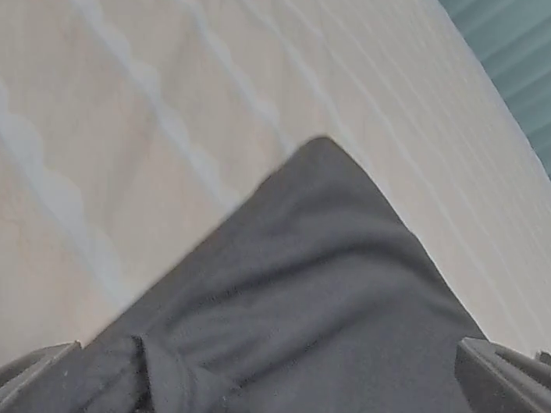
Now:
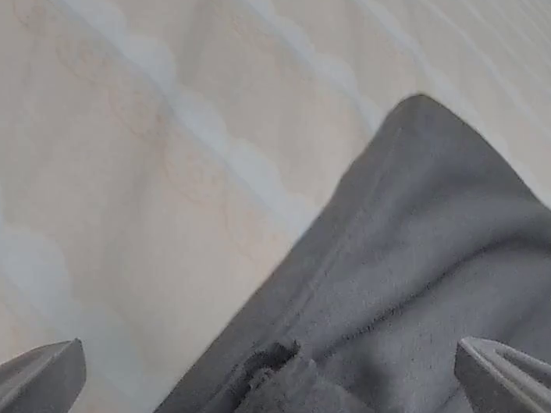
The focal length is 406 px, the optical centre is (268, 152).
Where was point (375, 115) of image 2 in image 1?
[289, 145]
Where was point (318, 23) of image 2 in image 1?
[260, 73]
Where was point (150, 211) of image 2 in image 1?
[136, 178]
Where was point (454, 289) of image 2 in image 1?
[329, 269]
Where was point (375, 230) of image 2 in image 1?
[278, 218]
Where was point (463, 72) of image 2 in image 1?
[364, 126]
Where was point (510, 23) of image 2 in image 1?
[416, 94]
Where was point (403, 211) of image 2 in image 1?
[298, 211]
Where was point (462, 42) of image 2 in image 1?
[369, 104]
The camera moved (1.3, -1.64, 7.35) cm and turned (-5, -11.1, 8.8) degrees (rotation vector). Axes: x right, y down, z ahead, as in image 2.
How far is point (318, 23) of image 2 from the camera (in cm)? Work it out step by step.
Same point in image 1: (260, 73)
Lens distortion: small
With the camera's turn undone = (260, 73) rotated by (5, 11.1, -8.8) degrees = (324, 30)
Disparity in y = 30 − 23 = 7 px, too small to triangulate
Depth ≈ 21.3 cm
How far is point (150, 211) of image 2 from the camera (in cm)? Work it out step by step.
Same point in image 1: (136, 178)
Lens distortion: small
With the camera's turn undone = (136, 178) rotated by (5, 11.1, -8.8) degrees = (221, 155)
Disparity in x = 221 − 150 = 71 px
Pixels from centre = 221 − 268 = -47 px
Depth = (focal length × move right − pixels from centre × move ahead) ÷ disparity = (406 × 1.3 − (-47) × 7.35) ÷ 71 = (527.8 − (-345.45)) ÷ 71 = 873.25 ÷ 71 = 12.3 cm
